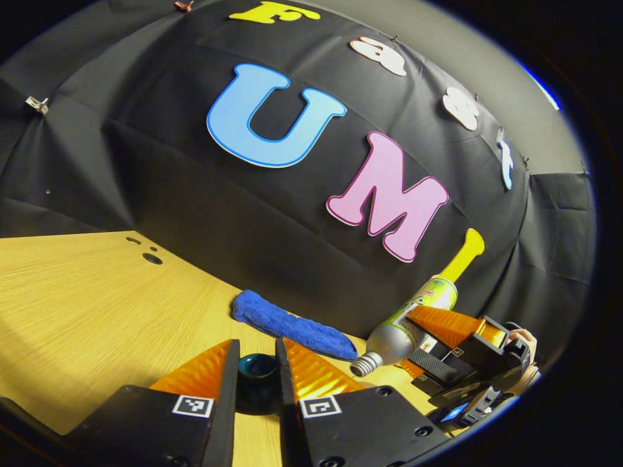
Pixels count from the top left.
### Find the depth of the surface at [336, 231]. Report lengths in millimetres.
About 660 mm

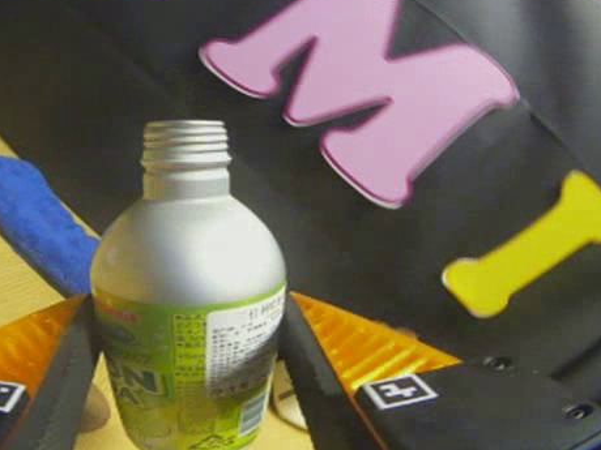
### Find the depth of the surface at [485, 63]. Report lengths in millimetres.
About 457 mm

